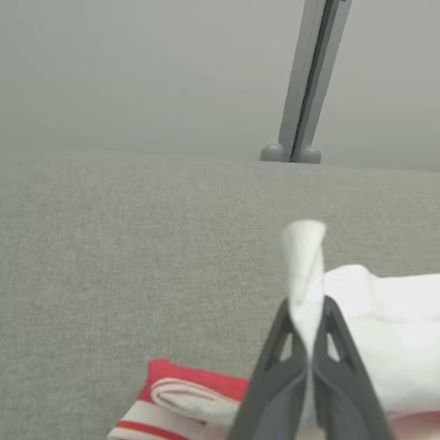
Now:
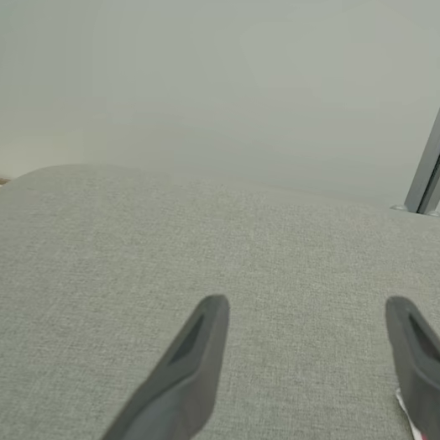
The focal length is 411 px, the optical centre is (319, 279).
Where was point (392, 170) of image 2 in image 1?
[257, 104]
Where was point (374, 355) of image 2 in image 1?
[248, 375]
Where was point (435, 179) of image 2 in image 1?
[306, 110]
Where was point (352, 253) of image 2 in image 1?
[211, 237]
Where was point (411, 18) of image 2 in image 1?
out of view
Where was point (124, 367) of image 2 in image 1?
out of view
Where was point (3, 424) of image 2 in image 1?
out of view
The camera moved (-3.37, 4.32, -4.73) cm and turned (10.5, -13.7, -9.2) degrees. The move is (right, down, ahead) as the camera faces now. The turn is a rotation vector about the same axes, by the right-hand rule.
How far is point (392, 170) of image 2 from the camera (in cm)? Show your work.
In image 1: (257, 104)
Lens distortion: small
Corrected for the turn = (257, 104) rotated by (-10.5, 13.7, 9.2) degrees = (378, 188)
Disparity in y = 188 − 170 = 18 px
Pixels from centre = 188 − 279 = -91 px
Depth = (focal length × move down − pixels from centre × move ahead) ÷ disparity = (411 × 4.32 − (-91) × (-4.73)) ÷ 18 = (1775.52 − 430.43) ÷ 18 = 1345.09 ÷ 18 = 74.7 cm
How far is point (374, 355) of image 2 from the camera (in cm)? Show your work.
In image 1: (248, 375)
Lens distortion: small
Corrected for the turn = (248, 375) rotated by (-10.5, 13.7, 9.2) degrees = (324, 451)
Disparity in y = 451 − 355 = 96 px
Pixels from centre = 451 − 279 = 172 px
Depth = (focal length × move down − pixels from centre × move ahead) ÷ disparity = (411 × 4.32 − 172 × (-4.73)) ÷ 96 = (1775.52 − (-813.56)) ÷ 96 = 2589.08 ÷ 96 = 27.0 cm
